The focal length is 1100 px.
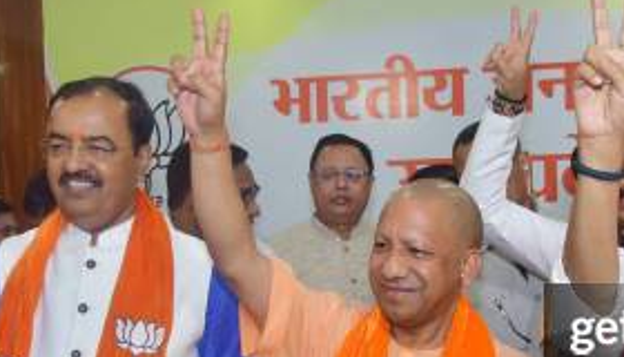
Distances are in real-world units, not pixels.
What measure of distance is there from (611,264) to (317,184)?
2921 millimetres

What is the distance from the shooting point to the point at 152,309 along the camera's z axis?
2.38 metres

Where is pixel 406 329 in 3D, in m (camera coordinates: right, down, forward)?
(0.19, 0.30, 2.17)

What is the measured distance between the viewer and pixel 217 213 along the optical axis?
215 centimetres

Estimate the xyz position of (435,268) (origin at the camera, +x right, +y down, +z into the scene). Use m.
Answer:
(0.24, 0.17, 2.10)

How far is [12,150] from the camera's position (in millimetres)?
6726

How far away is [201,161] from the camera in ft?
7.13

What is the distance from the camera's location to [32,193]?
507 cm

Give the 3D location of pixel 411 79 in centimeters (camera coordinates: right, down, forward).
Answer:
(51, -51, 569)

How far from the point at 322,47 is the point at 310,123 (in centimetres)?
40

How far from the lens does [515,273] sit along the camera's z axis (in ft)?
12.6

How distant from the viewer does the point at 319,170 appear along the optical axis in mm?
4783

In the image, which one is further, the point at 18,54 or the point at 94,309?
the point at 18,54

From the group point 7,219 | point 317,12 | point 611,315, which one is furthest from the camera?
point 317,12

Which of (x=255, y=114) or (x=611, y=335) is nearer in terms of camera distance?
(x=611, y=335)

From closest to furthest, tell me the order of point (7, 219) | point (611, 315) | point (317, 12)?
1. point (611, 315)
2. point (7, 219)
3. point (317, 12)

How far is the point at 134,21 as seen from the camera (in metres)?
6.25

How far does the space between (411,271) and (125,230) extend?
0.71 metres

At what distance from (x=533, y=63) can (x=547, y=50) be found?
0.09 m

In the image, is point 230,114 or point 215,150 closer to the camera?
point 215,150

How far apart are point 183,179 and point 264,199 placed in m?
1.65

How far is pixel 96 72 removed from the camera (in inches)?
252

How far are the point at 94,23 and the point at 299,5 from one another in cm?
122
